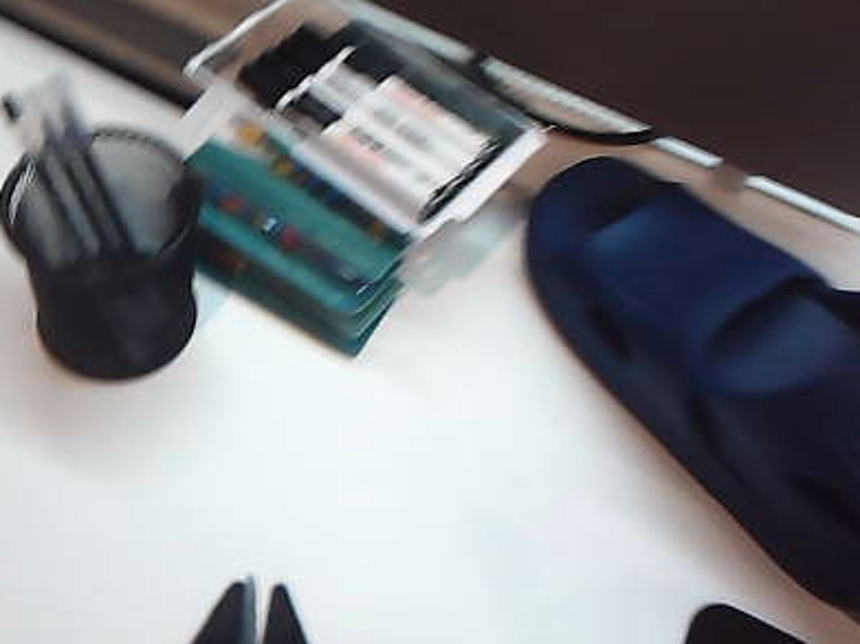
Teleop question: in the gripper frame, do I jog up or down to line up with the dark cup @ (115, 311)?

down

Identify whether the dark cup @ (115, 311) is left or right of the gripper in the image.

left

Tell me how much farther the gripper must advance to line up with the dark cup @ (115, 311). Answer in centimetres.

31.8 cm

